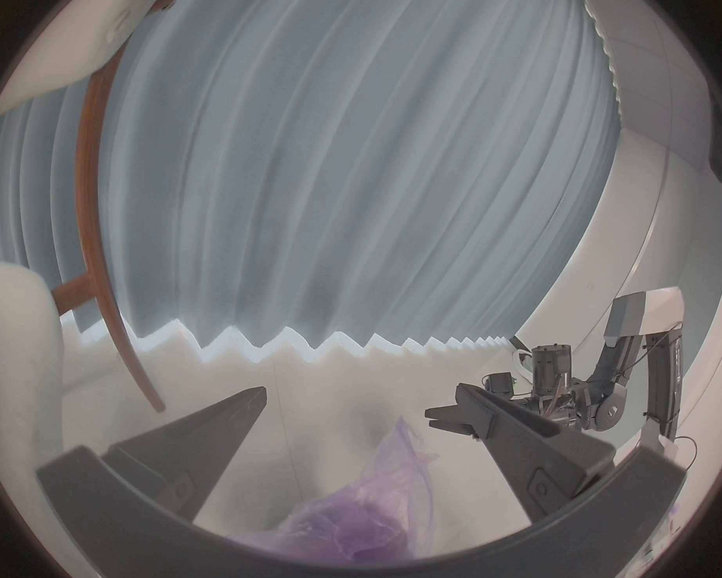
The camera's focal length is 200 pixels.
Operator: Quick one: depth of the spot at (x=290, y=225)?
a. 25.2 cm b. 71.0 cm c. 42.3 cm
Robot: c
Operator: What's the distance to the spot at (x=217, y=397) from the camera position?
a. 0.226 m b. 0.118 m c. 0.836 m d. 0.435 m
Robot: d
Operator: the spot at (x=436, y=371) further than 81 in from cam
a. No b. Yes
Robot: a
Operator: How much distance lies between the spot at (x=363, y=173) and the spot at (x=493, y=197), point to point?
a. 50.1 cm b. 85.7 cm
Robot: a
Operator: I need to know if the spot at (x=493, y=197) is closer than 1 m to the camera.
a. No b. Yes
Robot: b
